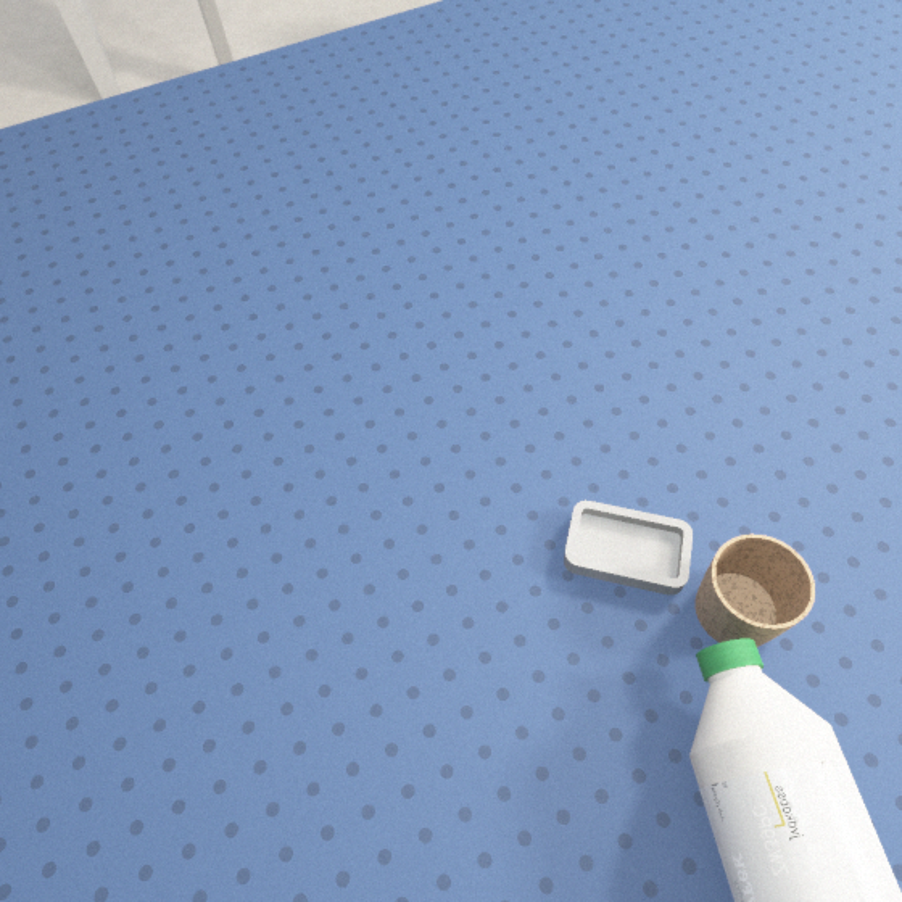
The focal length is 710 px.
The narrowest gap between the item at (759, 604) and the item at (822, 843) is 4 millimetres.
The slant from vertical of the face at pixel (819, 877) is 77 degrees.
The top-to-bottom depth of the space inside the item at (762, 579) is 45 millimetres.
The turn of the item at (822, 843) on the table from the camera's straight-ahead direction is 5 degrees.
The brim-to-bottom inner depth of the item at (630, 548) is 8 millimetres.
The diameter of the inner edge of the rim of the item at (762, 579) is 48 millimetres.
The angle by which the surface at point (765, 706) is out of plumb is 55 degrees.
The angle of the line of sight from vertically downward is 32 degrees.
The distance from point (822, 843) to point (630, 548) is 177 millimetres.
